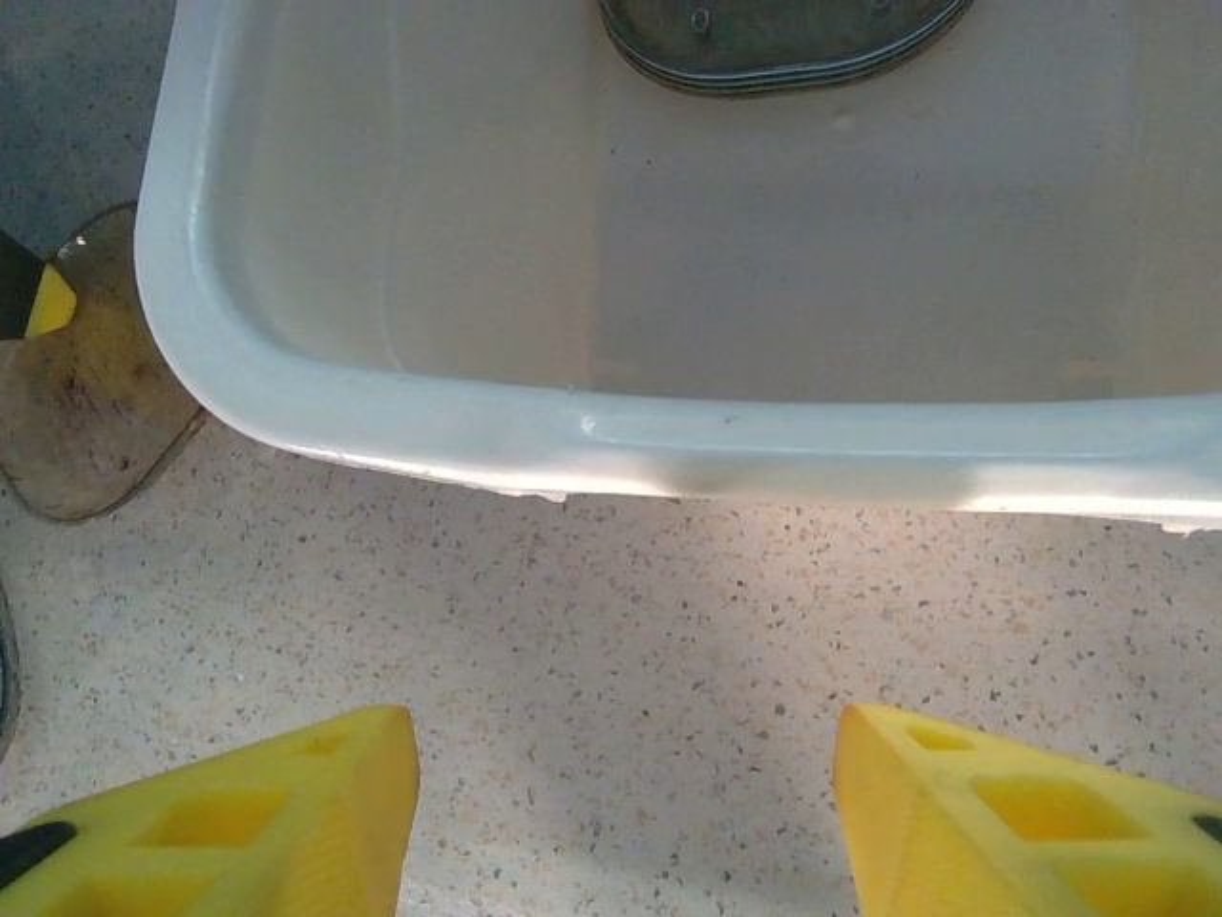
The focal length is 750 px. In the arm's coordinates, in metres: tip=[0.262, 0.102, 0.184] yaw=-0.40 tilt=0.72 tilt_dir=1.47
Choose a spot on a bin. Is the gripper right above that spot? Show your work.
Bin: pixel (802, 249)
Going straight down, the gripper lands at: (751, 674)
Error right in the image: about 0.027 m
Error up in the image: about 0.152 m
Image right, in the arm's axes = (cos(yaw), sin(yaw)) = (cos(-0.40), sin(-0.40)) = (0.921, -0.389)
Image up, in the arm's axes = (-sin(yaw), cos(yaw)) = (0.389, 0.921)
Move = error right * image right + error up * image up = 0.027 * (0.921, -0.389) + 0.152 * (0.389, 0.921) = (0.084, 0.129) m
Goal = tip + move = (0.262, 0.102) + (0.084, 0.129) = (0.346, 0.231) m
Distance to move = sqrt(0.084^2 + 0.129^2) = 0.154 m
Lined up (within 0.02 m)? 0.154 >= 0.02, so no
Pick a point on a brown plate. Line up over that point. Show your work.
Brown plate: pixel (86, 383)
Going straight down, the gripper lands at: (751, 674)
Error right in the image: about -0.313 m
Error up in the image: about 0.135 m
Image right, in the arm's axes = (cos(yaw), sin(yaw)) = (cos(-0.40), sin(-0.40)) = (0.921, -0.389)
Image up, in the arm's axes = (-sin(yaw), cos(yaw)) = (0.389, 0.921)
Move = error right * image right + error up * image up = -0.313 * (0.921, -0.389) + 0.135 * (0.389, 0.921) = (-0.236, 0.246) m
Goal = tip + move = (0.262, 0.102) + (-0.236, 0.246) = (0.026, 0.348) m
Distance to move = sqrt((-0.236)^2 + 0.246^2) = 0.341 m
Lined up to begin with (within 0.02 m)? 0.341 >= 0.02, so no
